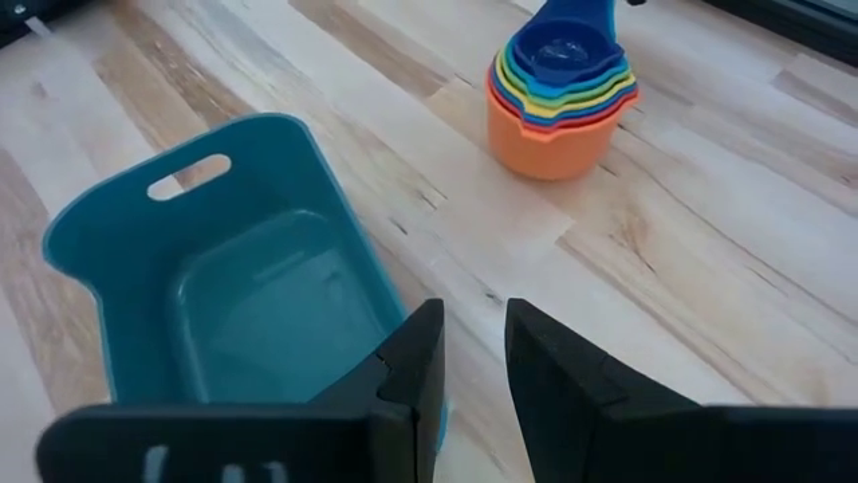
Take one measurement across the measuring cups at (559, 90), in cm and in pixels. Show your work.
Physical size: about 8.3 cm
Endpoints: (487, 90), (637, 90)
Size in pixels = 637 - 487 = 150 px
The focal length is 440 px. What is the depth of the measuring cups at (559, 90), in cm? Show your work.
Depth = focal length * physical size / size in pixels = 440 * 8.3 / 150 = 24.3 cm
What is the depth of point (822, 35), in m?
0.308
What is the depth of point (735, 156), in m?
0.284
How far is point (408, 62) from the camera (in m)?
0.357
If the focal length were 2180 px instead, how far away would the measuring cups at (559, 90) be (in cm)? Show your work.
Depth = focal length * physical size / size in pixels = 2180 * 8.3 / 150 = 120.6 cm
